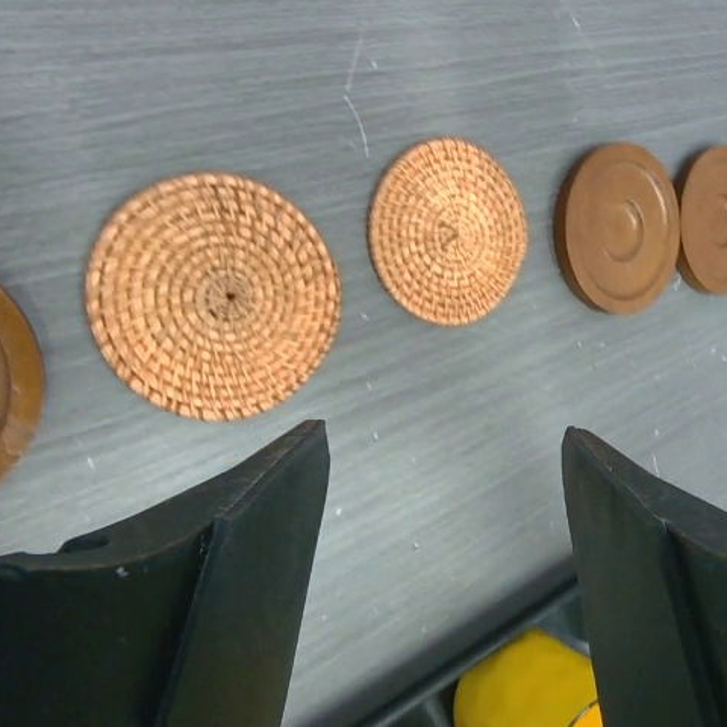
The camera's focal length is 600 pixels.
Q: The woven coaster at [214, 280], left of the hand or right of it? Use a full sentence.
A: The woven coaster at [214, 280] is positioned to the gripper's left.
Q: The brown wooden coaster at [5, 370] sideways from the fingers: how far, in millimeters? Use a full sentence.
A: The side-to-side move that centers the gripper on the brown wooden coaster at [5, 370] is 162 millimeters left.
Q: Give me the depth of the brown wooden coaster at [5, 370]. (Unit: millimeters) Use a full sentence.
A: The image puts the brown wooden coaster at [5, 370] at a depth of 215 millimeters.
